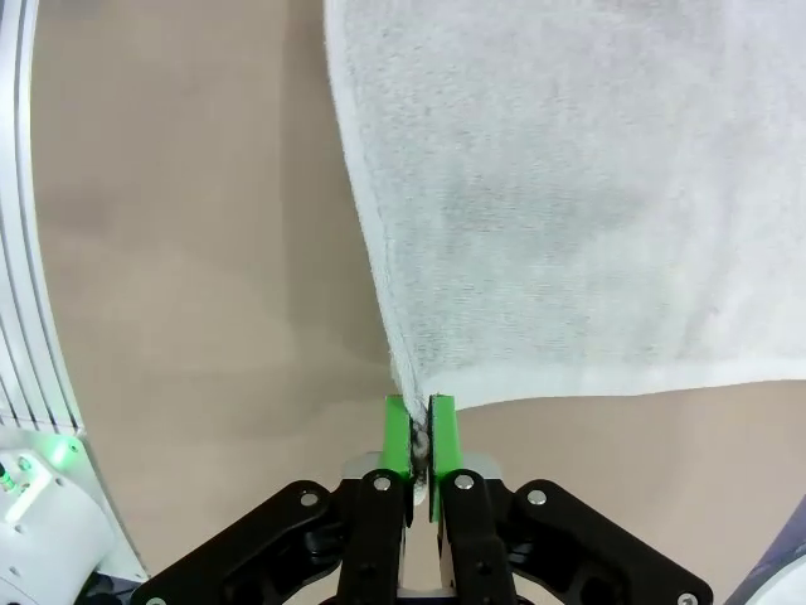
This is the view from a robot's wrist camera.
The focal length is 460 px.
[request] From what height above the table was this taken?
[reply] 0.168 m
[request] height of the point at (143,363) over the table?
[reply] 0.000 m
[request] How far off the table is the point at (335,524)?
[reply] 0.098 m
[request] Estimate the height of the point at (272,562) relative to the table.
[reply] 0.110 m
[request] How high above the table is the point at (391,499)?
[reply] 0.095 m
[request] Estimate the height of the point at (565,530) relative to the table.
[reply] 0.110 m
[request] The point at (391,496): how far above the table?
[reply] 0.094 m
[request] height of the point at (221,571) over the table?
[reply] 0.117 m
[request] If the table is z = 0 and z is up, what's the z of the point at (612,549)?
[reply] 0.118 m
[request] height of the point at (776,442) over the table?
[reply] 0.000 m
